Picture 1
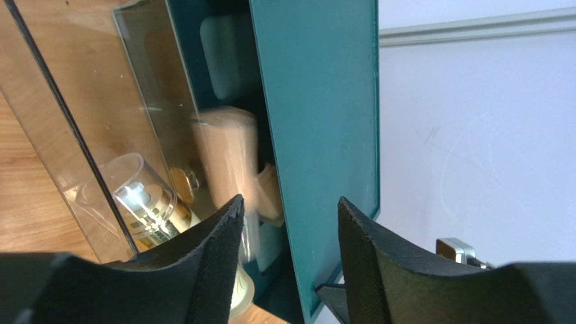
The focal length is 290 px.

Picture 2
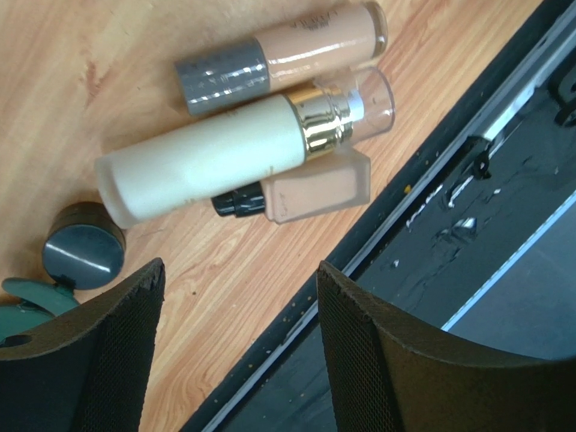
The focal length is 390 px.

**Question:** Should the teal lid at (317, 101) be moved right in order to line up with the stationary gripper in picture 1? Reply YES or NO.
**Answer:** NO.

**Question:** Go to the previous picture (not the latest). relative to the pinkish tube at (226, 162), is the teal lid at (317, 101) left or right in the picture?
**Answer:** Right.

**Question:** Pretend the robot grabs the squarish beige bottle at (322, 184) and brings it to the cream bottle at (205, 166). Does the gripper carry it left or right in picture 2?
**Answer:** Left.

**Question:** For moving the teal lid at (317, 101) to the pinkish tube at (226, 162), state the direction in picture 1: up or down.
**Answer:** Down.

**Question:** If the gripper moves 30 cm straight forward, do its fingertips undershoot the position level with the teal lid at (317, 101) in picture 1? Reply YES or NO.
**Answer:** NO.

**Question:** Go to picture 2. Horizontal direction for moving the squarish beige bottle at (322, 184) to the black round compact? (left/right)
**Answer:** Left.

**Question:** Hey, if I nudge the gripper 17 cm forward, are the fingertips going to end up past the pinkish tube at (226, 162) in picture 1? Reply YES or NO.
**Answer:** YES.

